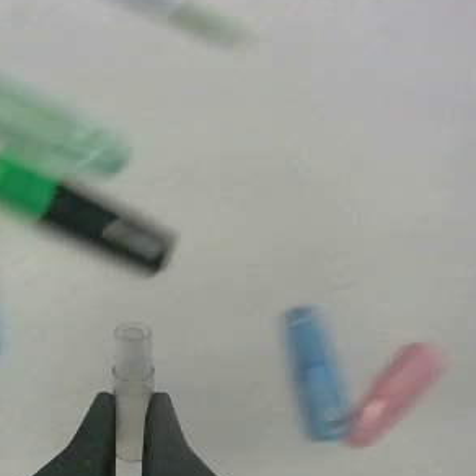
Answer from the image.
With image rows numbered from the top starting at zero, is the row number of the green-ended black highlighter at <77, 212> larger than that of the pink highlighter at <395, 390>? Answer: no
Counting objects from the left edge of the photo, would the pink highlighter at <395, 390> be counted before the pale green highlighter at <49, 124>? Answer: no
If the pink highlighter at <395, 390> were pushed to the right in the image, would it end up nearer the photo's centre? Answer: no
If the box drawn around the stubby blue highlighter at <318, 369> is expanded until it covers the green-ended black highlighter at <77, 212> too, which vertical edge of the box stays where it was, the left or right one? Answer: right
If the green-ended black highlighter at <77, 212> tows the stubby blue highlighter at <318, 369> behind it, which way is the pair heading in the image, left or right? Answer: left
